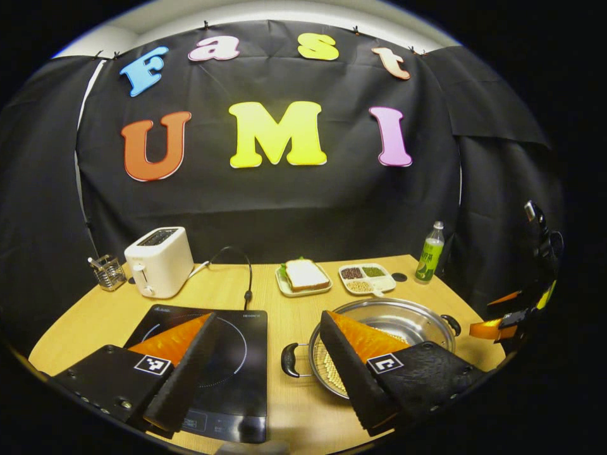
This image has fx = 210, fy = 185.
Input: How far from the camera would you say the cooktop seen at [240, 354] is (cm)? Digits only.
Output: 25.4
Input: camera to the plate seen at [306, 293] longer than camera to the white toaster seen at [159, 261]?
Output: Yes.
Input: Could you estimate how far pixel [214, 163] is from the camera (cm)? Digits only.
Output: 60.5
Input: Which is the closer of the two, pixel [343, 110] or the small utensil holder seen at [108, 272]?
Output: small utensil holder seen at [108, 272]
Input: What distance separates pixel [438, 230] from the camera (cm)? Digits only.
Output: 48.3
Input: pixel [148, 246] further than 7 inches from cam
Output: Yes.
